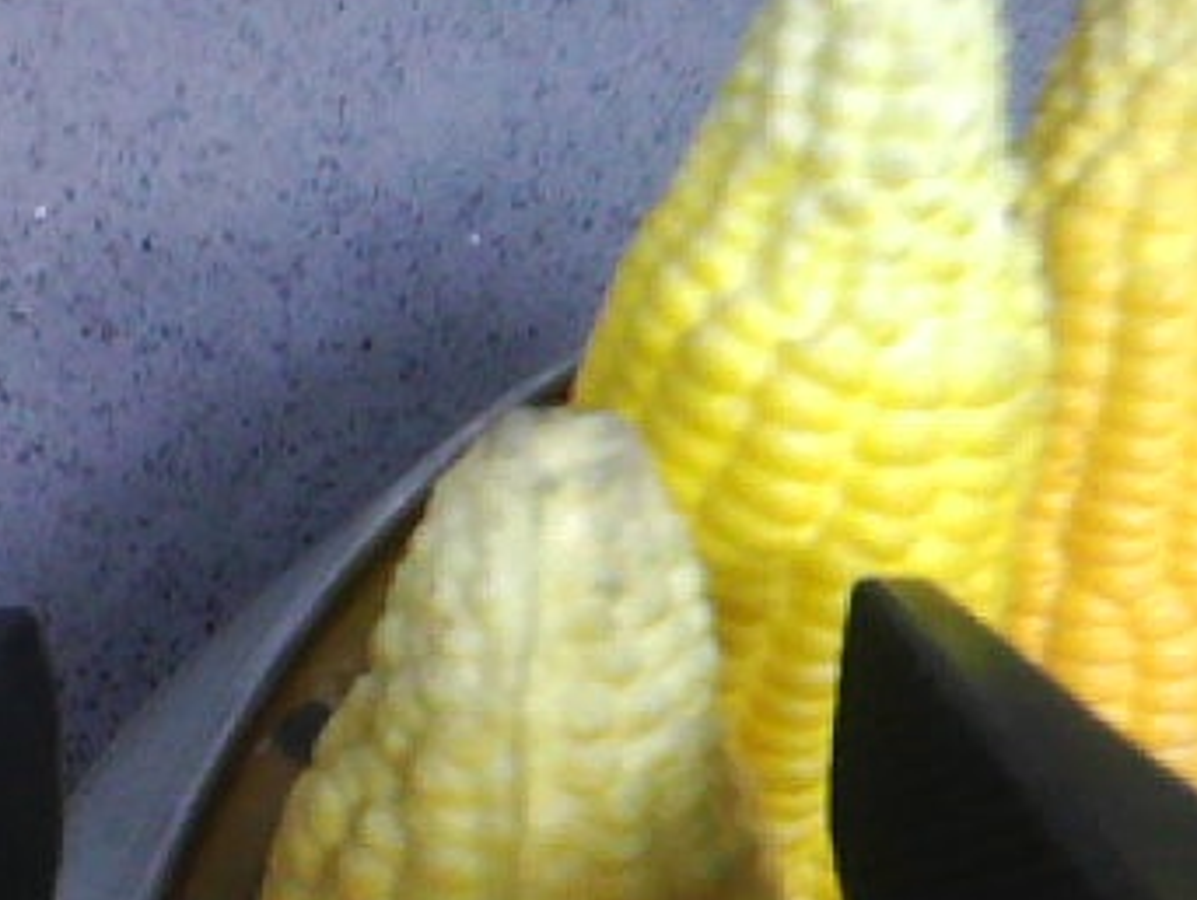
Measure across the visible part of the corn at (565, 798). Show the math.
Physical size ≈ 3.3 cm
Edge pixels: (292, 798), (740, 798)
Size in pixels = 740 − 292 = 448 px
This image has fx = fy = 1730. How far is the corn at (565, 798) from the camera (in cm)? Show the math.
Depth = focal length × physical size ÷ size in pixels = 1730 × 3.3 ÷ 448 = 12.7 cm
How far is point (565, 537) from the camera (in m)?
0.115
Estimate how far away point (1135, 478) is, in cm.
17.9
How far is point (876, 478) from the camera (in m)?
0.141
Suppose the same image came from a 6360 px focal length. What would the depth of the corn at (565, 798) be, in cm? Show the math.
Depth = focal length × physical size ÷ size in pixels = 6360 × 3.3 ÷ 448 = 46.8 cm
